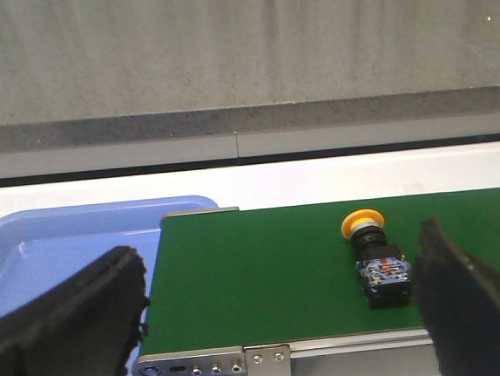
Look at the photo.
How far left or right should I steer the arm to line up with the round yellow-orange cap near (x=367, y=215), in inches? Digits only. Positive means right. +3.3
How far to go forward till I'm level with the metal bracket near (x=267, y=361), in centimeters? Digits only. 15.7
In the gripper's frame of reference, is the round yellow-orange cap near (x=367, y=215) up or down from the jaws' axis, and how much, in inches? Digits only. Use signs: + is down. +4.0
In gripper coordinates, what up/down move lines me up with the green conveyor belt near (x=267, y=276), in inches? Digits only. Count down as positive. +5.4
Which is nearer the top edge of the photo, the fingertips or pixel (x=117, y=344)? the fingertips
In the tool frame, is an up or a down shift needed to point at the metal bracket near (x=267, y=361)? down
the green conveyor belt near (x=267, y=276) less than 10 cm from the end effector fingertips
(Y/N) N
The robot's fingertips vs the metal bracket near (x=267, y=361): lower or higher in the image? higher
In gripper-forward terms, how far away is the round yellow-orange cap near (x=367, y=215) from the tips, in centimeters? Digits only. 25.5
